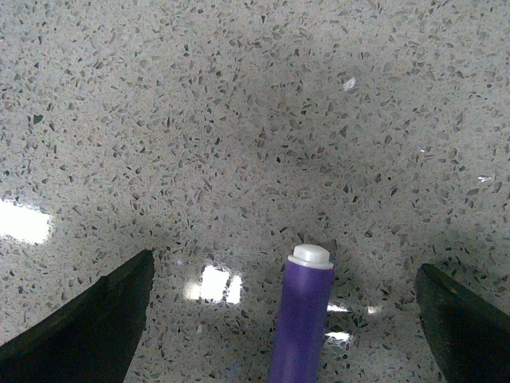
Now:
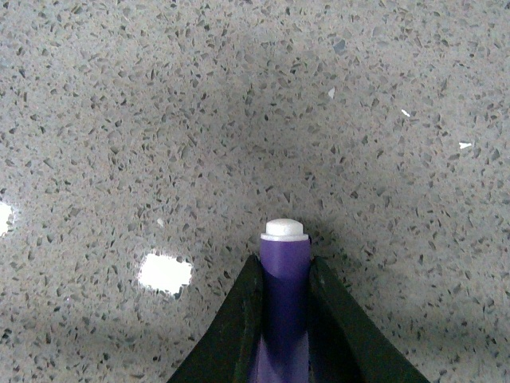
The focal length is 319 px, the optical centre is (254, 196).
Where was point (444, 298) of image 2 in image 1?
hidden
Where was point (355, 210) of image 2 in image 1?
[369, 249]
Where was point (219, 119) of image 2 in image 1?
[233, 163]
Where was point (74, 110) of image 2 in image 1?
[99, 160]
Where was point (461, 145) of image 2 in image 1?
[480, 179]
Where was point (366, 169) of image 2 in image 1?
[381, 207]
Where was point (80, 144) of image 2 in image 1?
[105, 192]
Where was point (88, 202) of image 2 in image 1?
[113, 246]
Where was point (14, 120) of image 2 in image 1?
[47, 172]
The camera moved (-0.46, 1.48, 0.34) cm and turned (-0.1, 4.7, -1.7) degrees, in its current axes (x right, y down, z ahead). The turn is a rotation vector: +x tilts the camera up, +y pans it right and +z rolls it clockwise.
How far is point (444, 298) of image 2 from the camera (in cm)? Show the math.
Match in image 1: hidden, so can't triangulate
Depth by eye ≈ 11.2 cm
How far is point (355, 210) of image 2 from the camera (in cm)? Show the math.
Match in image 1: (369, 249)
Lens distortion: small
With the camera's turn undone = (369, 249) rotated by (0.1, -4.7, 1.7) degrees = (339, 250)
Shift in y = 250 - 210 = 40 px
Pixels from centre = 250 - 196 = 54 px
Depth = (focal length × move down - pixels from centre × move ahead) / shift = (319 × 1.48 - 54 × 0.34) / 40 = (472.12 - 18.36) / 40 = 453.76 / 40 = 11.3 cm
